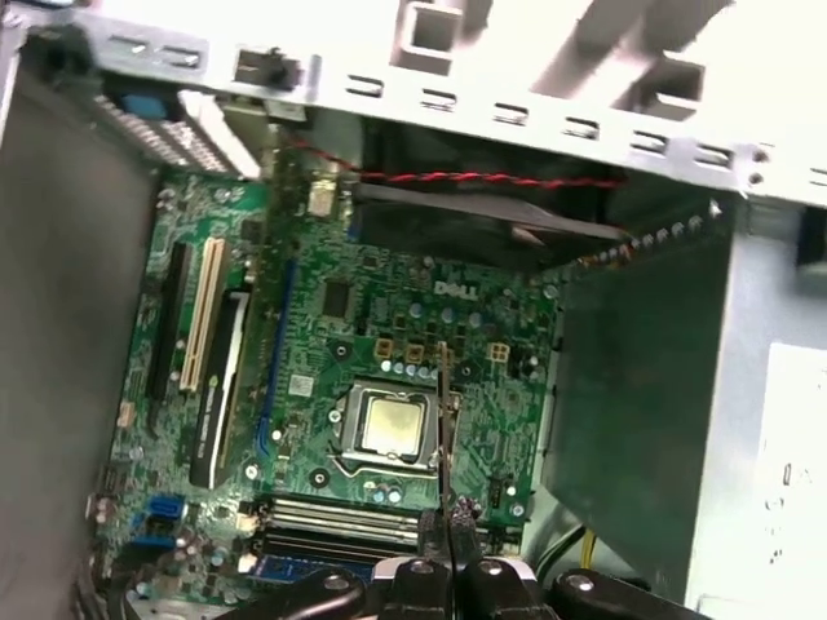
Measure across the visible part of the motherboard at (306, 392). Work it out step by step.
Actual size ≈ 24.4 cm
Edge pixels: (129, 355), (537, 440)
Size in pixels = sqrt((537 - 129)^2 + (440 - 355)^2) = 417 px
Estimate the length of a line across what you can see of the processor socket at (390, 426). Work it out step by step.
Actual size ≈ 4.9 cm
Edge pixels: (386, 467), (395, 384)
Size in pixels = sqrt((395 - 386)^2 + (467 - 384)^2) = 83 px
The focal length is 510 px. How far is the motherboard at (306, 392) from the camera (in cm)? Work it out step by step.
Distance = focal length * actual size / size in pixels = 510 * 24.4 / 417 = 29.8 cm
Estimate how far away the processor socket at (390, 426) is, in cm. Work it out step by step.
Distance = focal length * actual size / size in pixels = 510 * 4.9 / 83 = 30.1 cm
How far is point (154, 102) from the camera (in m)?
0.170
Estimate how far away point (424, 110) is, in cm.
15.1
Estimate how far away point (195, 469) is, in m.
0.228
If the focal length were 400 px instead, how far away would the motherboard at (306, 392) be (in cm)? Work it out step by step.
Distance = focal length * actual size / size in pixels = 400 * 24.4 / 417 = 23.4 cm
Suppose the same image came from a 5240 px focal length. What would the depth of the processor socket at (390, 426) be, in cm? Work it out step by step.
Distance = focal length * actual size / size in pixels = 5240 * 4.9 / 83 = 309.3 cm
